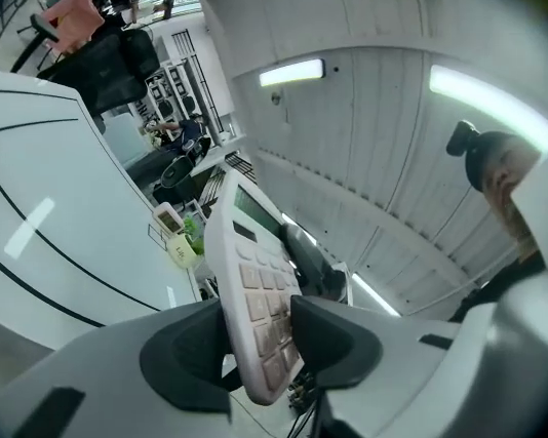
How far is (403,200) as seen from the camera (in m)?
1.629

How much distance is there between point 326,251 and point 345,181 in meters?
2.264

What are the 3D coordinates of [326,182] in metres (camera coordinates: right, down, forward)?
(0.909, -0.636, 2.587)

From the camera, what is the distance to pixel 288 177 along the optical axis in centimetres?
359.2

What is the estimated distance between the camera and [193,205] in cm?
362.3

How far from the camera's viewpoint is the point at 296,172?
10.241ft

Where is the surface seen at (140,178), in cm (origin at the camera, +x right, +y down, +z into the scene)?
(-153.5, -48.5, 140.1)

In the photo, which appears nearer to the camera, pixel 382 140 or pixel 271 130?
pixel 382 140

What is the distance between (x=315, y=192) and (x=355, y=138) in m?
1.430

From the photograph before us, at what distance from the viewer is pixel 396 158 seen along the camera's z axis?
1.454m

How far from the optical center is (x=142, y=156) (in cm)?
145.2

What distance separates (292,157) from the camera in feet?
9.978

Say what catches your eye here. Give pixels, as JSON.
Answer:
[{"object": "calculator", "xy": [253, 286]}]

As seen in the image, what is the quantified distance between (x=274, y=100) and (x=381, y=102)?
1386 millimetres

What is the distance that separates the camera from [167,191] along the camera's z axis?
1801 millimetres

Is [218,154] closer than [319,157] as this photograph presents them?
No

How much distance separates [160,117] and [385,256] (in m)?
4.438

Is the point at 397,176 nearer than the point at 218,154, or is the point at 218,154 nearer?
the point at 397,176
